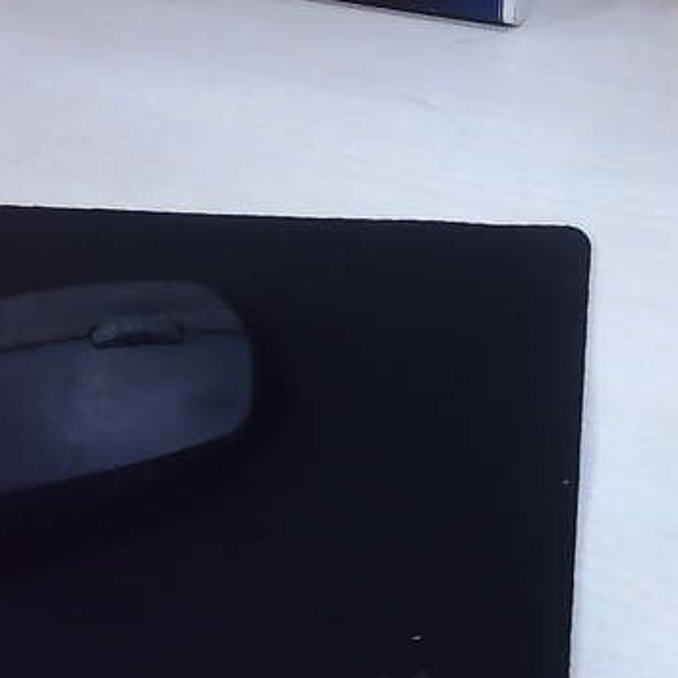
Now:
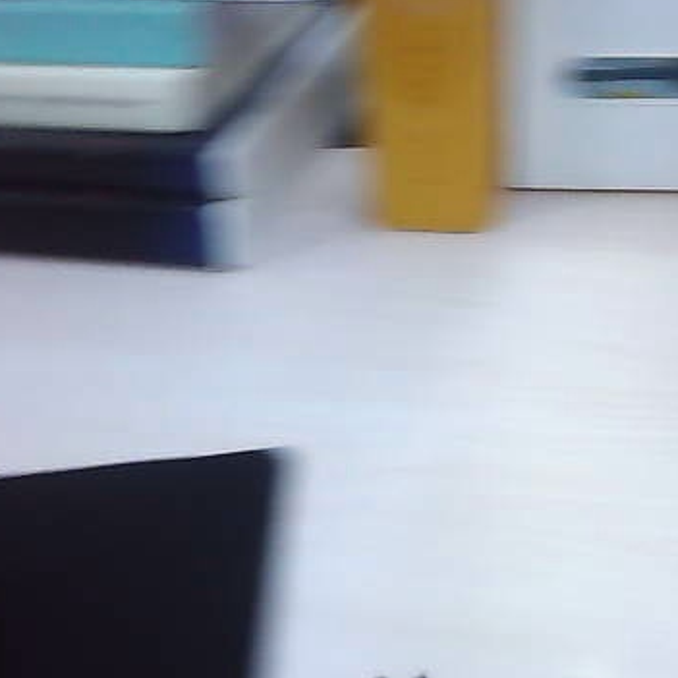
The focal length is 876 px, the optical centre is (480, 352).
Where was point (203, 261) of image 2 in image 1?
[480, 14]
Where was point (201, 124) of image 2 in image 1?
out of view
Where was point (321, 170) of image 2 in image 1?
out of view
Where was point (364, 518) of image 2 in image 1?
[670, 316]
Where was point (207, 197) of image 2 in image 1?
out of view
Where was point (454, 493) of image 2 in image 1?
out of view
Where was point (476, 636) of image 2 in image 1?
out of view
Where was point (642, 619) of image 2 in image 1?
out of view
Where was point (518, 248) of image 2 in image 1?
out of view
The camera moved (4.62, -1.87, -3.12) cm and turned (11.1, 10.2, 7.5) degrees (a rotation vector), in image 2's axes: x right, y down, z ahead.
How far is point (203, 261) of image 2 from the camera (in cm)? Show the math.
Match in image 1: (480, 14)
Lens distortion: small
Without the rotation = (480, 14) rotated by (-11.1, -10.2, -7.5) degrees = (294, 206)
Shift in x = 294 - 203 = 91 px
Pixels from centre = 294 - 480 = -186 px
Depth = (focal length * move right - pixels from centre * move ahead) / shift = (876 * 4.62 - (-186) * (-3.12)) / 91 = (4047.12 - 580.32) / 91 = 3466.8 / 91 = 38.1 cm
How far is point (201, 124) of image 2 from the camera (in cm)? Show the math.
Match in image 1: out of view, so can't triangulate
Depth ~ 39.3 cm
